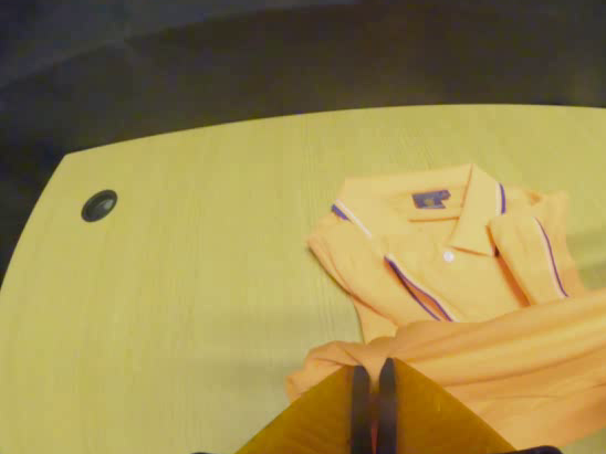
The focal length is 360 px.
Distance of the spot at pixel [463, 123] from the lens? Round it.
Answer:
Approx. 0.48 m.
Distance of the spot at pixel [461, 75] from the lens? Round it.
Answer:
Approx. 0.46 m.
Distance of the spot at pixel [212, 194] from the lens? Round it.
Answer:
Approx. 0.45 m.
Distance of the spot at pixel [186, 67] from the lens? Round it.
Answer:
Approx. 0.44 m.
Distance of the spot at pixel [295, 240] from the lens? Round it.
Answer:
Approx. 0.38 m.
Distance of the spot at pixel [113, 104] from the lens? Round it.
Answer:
Approx. 0.48 m.
